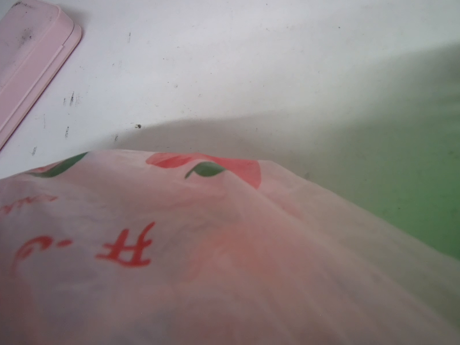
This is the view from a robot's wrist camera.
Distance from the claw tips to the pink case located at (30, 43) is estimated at 305 mm.
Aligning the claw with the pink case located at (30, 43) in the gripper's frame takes 227 mm left and 106 mm up.
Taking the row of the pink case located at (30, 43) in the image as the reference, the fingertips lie below it.
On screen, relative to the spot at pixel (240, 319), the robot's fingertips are higher.
